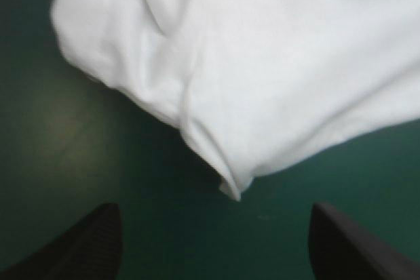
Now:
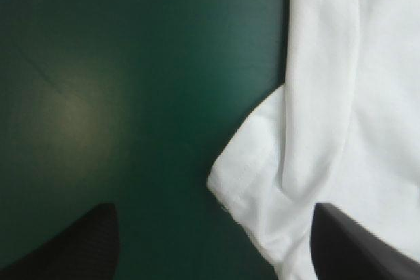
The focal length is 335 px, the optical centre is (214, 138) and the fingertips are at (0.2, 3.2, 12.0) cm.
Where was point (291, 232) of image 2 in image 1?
[176, 73]
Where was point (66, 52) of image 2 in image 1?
out of view
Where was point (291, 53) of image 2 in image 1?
out of view
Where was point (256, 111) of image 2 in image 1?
out of view
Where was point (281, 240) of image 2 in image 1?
[169, 87]
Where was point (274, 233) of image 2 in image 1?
[156, 81]
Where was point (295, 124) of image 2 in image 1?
out of view
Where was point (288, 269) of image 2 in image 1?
[185, 117]
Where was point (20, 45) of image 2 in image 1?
out of view
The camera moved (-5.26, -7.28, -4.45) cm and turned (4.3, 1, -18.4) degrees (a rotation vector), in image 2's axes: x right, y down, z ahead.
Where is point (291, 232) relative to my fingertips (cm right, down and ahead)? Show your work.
Match in image 1: (176, 73)
Lens distortion: small
With the camera's turn undone = (176, 73) rotated by (-4.3, -1, 18.4) degrees = (189, 89)
Shift in y = 89 - 232 = -143 px
Pixels from centre = 89 - 138 = -49 px
Depth = (focal length · move down - pixels from centre · move ahead) / shift = (335 · (-7.28) - (-49) · (-4.45)) / (-143) = (-2438.8 - 218.05) / (-143) = -2656.85 / (-143) = 18.6 cm
Right of the camera = (x - centre x) · depth / focal length = (291 - 214) · 18.6 / 335 = 4.3 cm
Down from the camera = (y - centre y) · depth / focal length = (232 - 138) · 18.6 / 335 = 5.2 cm
From the fingertips = (right, down, depth) - fingertips = (4.3, 5.2, 18.6) - (0.2, 3.2, 12.0) = (4.1, 2.0, 6.6) cm
Between the fingers? no
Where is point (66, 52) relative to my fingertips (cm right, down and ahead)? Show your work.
Match in image 1: out of view, so can't triangulate
Estimated depth ≈ 20.2 cm
Right of the camera = (x - centre x) · depth / focal length = (66 - 214) · 20.2 / 335 = -8.9 cm
Down from the camera = (y - centre y) · depth / focal length = (52 - 138) · 20.2 / 335 = -5.2 cm
From the fingertips = (right, down, depth) - fingertips = (-8.9, -5.2, 20.2) - (0.2, 3.2, 12.0) = (-9.1, -8.4, 8.2) cm
Between the fingers? no
